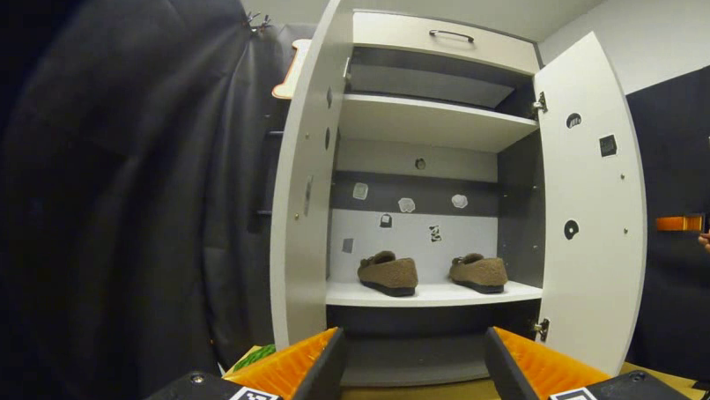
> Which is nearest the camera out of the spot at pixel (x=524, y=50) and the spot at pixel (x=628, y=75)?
the spot at pixel (x=524, y=50)
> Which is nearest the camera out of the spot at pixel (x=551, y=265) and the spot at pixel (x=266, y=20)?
the spot at pixel (x=551, y=265)
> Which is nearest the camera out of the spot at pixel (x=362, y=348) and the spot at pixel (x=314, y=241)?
the spot at pixel (x=314, y=241)
